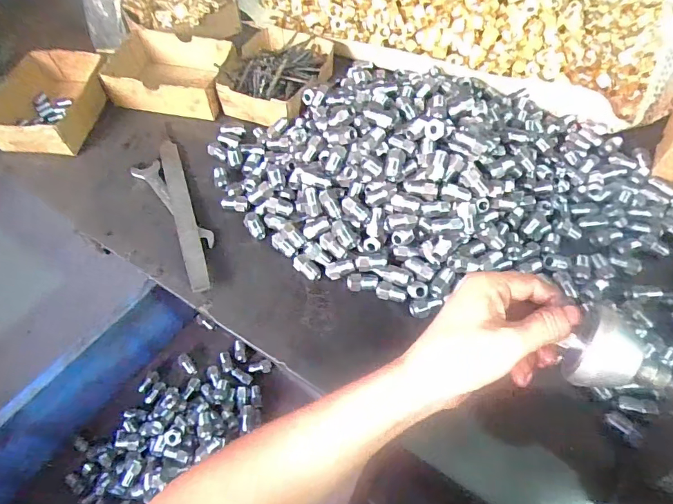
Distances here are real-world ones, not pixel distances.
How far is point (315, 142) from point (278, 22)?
1.288 ft

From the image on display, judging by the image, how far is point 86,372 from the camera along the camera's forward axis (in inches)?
22.94

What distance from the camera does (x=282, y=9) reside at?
0.799 metres

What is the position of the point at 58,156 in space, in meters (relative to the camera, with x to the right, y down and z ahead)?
(-0.389, -0.134, 0.606)

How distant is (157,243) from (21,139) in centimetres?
24.5

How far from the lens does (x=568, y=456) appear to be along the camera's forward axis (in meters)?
0.410

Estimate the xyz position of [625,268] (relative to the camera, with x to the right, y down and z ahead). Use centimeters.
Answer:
(32.8, 1.8, 49.2)

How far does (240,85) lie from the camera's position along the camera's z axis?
65.3 cm

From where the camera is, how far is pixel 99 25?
680mm

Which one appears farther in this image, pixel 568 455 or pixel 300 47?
pixel 300 47

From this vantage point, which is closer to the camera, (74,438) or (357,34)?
(74,438)

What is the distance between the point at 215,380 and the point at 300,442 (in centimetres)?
41.3

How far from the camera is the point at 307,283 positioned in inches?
19.60

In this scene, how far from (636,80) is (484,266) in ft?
1.447

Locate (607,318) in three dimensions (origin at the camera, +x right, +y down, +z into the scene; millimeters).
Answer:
(168, 41, 269)

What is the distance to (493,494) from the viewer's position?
38.1cm

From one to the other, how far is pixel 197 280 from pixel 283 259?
0.331 feet

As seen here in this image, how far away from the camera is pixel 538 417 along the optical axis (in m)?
0.431

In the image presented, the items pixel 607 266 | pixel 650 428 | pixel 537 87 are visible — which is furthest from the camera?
pixel 537 87

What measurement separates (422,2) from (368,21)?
0.093 metres

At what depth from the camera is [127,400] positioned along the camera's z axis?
66.9 centimetres

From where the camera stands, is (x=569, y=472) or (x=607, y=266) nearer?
(x=569, y=472)

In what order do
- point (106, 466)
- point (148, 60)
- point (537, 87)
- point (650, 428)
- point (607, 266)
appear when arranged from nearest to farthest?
point (650, 428) < point (607, 266) < point (106, 466) < point (537, 87) < point (148, 60)
